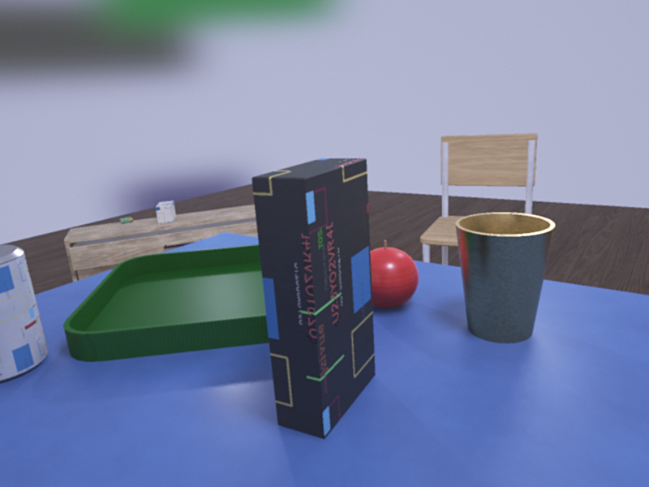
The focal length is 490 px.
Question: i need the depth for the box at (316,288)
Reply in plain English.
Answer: Estimated at 30.8 centimeters.

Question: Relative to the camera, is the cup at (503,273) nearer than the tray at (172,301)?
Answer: Yep.

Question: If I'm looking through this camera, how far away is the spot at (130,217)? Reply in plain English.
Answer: I'd estimate 221.9 centimeters.

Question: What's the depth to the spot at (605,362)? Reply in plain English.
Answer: I'd estimate 40.5 centimeters.

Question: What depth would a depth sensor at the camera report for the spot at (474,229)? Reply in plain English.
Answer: Its depth is about 48.0 centimeters.

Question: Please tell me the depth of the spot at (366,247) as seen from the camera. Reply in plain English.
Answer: Roughly 37.0 centimeters from the viewpoint.

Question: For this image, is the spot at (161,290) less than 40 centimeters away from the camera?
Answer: Nope.

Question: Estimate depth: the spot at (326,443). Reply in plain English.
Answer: 33.1 centimeters from the camera.

